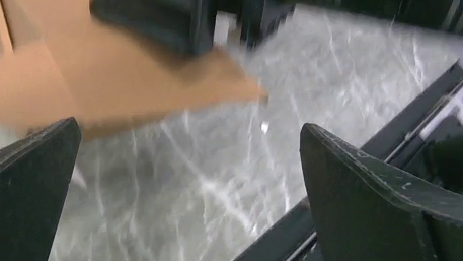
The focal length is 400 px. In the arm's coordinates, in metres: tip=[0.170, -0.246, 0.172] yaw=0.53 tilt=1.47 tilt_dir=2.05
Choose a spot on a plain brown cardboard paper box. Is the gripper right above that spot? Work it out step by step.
Plain brown cardboard paper box: pixel (61, 65)
Going straight down, the gripper lands at: (87, 222)
Offset right in the picture: about -0.047 m
Offset up in the picture: about 0.036 m
Picture right, in the arm's axes = (cos(yaw), sin(yaw)) = (cos(0.53), sin(0.53)) = (0.863, 0.506)
Picture up, in the arm's axes = (-sin(yaw), cos(yaw)) = (-0.506, 0.863)
Move = offset right * picture right + offset up * picture up = -0.047 * (0.863, 0.506) + 0.036 * (-0.506, 0.863) = (-0.059, 0.007) m
Target = tip + move = (0.170, -0.246) + (-0.059, 0.007) = (0.111, -0.239) m
Length of the move = sqrt((-0.059)^2 + 0.007^2) = 0.059 m
Lined up (within 0.02 m)? 0.059 >= 0.02, so no
